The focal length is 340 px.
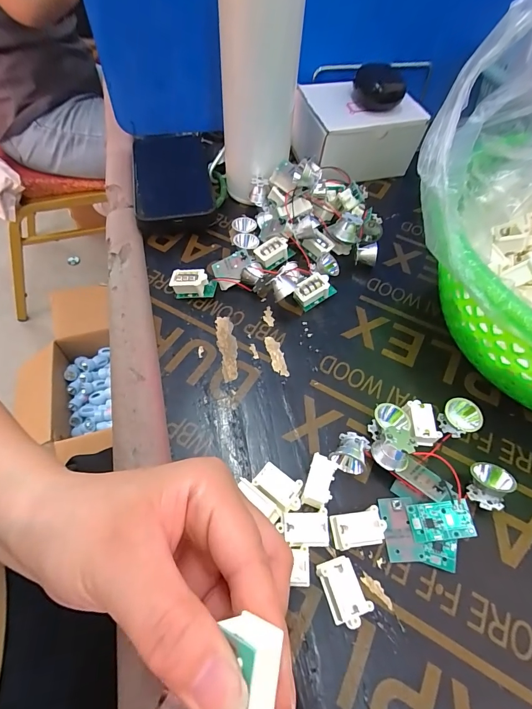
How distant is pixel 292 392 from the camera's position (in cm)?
24.4

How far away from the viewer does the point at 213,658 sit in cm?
9.6

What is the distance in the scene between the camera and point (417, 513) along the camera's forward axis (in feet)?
0.644

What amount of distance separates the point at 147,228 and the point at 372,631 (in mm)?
339

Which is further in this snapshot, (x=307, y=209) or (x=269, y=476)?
(x=307, y=209)

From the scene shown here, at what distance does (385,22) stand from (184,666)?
1.708 feet

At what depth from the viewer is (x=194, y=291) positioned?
11.04 inches

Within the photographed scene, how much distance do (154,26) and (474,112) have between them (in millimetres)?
250

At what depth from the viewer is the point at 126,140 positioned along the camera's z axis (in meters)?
0.393

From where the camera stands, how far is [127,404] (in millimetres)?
223

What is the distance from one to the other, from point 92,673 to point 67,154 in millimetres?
980

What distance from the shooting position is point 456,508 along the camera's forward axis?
0.193 metres

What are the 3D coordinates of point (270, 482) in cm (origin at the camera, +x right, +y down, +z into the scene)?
(0.3, 7.3, 19.7)

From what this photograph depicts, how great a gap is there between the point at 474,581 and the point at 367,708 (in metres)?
0.082

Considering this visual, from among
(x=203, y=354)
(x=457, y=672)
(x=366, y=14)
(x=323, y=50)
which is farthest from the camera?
(x=323, y=50)

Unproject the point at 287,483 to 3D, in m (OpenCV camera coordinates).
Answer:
(0.013, 0.074, 0.197)

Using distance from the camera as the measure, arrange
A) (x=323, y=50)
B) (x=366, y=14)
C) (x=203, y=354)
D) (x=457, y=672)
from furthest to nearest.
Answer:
(x=323, y=50) > (x=366, y=14) > (x=203, y=354) > (x=457, y=672)

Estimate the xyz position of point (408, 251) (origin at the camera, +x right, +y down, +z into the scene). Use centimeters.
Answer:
(13.8, -10.0, 33.4)

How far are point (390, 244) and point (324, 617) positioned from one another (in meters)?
0.306

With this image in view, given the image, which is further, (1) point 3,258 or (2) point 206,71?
(1) point 3,258

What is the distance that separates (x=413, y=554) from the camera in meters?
0.190

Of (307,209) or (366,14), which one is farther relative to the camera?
(366,14)

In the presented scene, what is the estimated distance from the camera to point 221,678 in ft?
0.307
